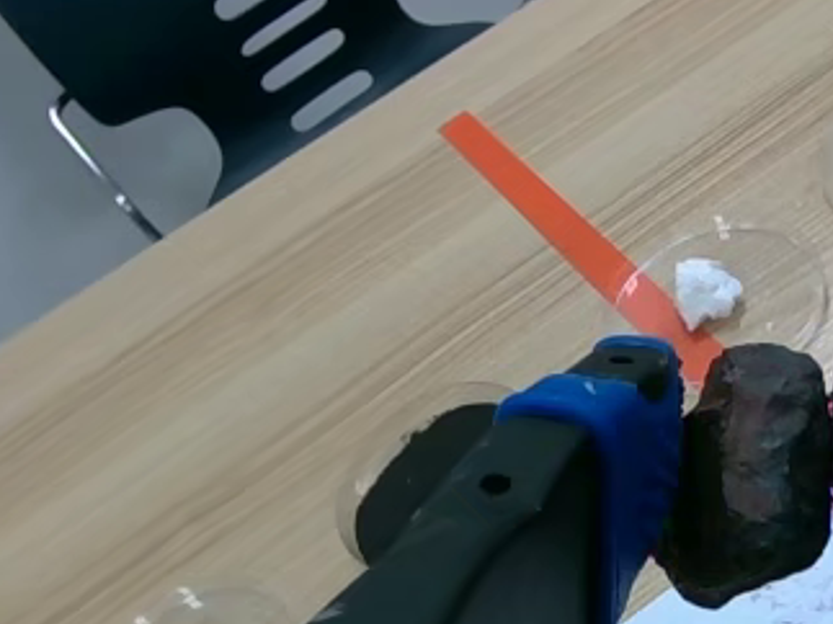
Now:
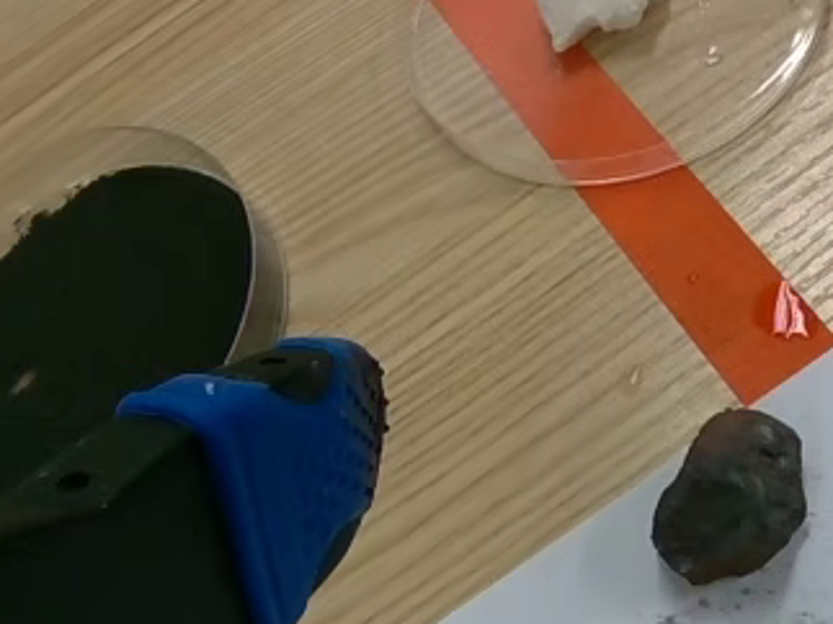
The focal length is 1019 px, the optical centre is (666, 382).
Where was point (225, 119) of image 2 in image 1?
[512, 377]
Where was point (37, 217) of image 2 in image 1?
[413, 434]
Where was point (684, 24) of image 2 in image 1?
[753, 313]
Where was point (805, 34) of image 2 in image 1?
[815, 314]
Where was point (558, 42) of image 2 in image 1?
[690, 327]
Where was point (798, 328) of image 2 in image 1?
hidden
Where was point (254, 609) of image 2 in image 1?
on the gripper
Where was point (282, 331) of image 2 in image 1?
hidden
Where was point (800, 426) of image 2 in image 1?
hidden
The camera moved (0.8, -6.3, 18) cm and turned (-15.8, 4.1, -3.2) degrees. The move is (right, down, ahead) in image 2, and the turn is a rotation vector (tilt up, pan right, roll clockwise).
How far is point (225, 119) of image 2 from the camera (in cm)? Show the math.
Same point in image 1: (512, 377)
Lens distortion: small
Corrected for the turn = (512, 377) rotated by (15.8, -4.1, 3.2) degrees = (437, 75)
Shift in x = 437 - 225 = 212 px
Pixels from centre = 437 - 666 = -229 px
Depth = (focal length × move right - pixels from centre × move ahead) / shift = (1019 × 0.8 - (-229) × 18) / 212 = (815.2 - (-4122)) / 212 = 4937.2 / 212 = 23.3 cm
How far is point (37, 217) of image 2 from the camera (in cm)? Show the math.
Same point in image 1: (413, 434)
Lens distortion: too large to triangulate
Depth by eye ≈ 22.2 cm
